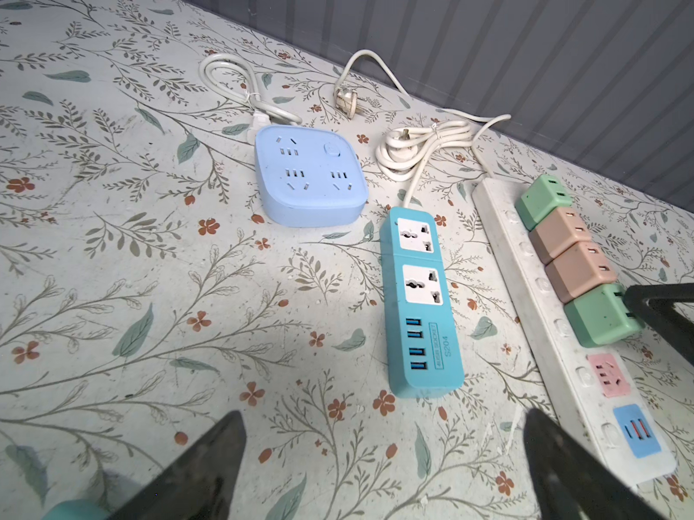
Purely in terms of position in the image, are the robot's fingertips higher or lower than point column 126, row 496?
higher

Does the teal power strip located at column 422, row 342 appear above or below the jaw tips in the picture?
above

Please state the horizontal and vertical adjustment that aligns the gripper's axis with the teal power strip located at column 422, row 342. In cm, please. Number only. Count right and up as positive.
3.1, -6.4

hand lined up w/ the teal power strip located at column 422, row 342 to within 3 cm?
no

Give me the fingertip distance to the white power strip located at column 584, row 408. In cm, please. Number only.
22.8

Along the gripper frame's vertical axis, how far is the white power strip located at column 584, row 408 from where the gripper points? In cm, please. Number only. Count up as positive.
-12.1

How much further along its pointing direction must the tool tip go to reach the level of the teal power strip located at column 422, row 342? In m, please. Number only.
0.111

